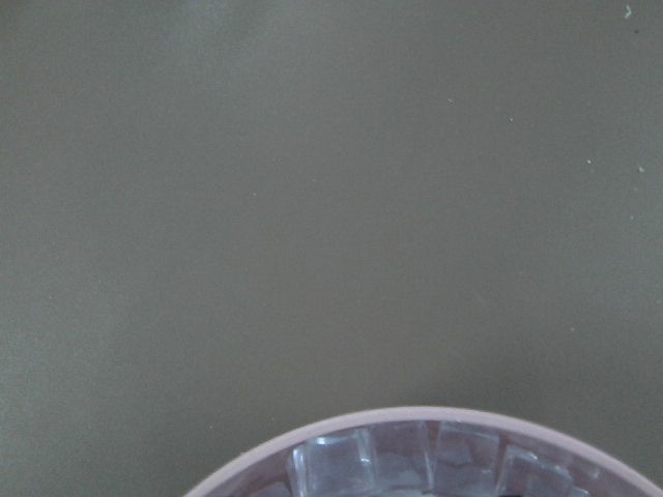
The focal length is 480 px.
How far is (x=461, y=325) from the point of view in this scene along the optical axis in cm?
22.8

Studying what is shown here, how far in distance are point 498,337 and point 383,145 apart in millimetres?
109

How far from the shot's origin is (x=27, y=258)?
24.2 cm

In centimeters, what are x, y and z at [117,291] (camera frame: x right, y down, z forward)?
(-10.6, 2.0, 23.7)

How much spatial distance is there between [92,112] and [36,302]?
10.2 centimetres

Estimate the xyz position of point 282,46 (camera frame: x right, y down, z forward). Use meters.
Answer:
(-0.026, -0.108, 0.253)

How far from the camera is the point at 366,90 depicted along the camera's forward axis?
0.813 ft

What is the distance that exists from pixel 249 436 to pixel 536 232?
0.549ft

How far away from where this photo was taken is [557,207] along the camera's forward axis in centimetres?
23.5

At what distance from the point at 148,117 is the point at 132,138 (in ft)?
0.04

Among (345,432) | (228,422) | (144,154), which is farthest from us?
(144,154)

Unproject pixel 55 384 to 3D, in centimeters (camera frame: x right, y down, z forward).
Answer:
(-13.3, 6.4, 23.2)

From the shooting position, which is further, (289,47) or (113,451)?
(289,47)

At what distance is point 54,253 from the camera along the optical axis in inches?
9.51

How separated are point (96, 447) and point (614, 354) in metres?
0.25

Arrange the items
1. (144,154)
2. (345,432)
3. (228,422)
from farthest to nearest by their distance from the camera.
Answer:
(144,154), (228,422), (345,432)

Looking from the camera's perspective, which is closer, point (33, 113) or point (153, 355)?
point (153, 355)

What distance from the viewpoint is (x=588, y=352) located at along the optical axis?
8.81 inches

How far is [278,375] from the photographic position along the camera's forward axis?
228mm

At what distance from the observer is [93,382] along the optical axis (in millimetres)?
231

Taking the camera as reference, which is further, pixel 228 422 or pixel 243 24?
pixel 243 24

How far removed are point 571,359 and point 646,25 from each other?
0.18 meters

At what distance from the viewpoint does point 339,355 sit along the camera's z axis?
0.23 m
